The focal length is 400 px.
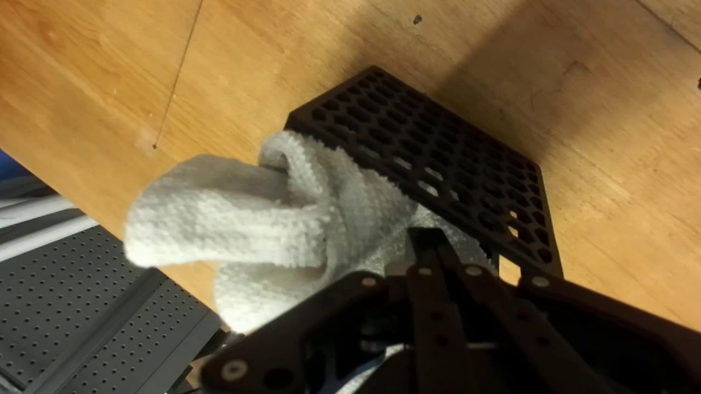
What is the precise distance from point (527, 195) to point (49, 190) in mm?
1243

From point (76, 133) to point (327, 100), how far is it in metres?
0.342

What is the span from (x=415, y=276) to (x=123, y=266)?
1.103 m

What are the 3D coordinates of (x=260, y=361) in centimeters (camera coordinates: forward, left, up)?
(8.8, 2.0, -3.6)

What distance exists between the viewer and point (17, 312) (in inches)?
33.49

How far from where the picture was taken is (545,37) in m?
0.242

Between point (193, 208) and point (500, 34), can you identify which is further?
point (500, 34)

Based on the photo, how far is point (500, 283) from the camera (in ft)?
0.399

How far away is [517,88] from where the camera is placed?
26.0cm

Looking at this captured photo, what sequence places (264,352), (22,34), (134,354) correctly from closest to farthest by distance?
(264,352)
(22,34)
(134,354)

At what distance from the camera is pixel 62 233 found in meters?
0.874

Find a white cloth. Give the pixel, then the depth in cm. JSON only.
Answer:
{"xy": [285, 229], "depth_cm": 13.5}

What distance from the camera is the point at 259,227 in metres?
0.135

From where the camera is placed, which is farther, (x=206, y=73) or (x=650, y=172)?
(x=206, y=73)

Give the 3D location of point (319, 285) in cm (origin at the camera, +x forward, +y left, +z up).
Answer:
(14.1, 1.1, -3.0)

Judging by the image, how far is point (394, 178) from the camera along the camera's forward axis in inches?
6.63

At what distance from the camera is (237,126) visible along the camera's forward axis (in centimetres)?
34.2

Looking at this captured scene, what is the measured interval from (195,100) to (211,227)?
0.246m

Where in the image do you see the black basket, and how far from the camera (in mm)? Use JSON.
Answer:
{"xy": [454, 154], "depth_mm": 216}
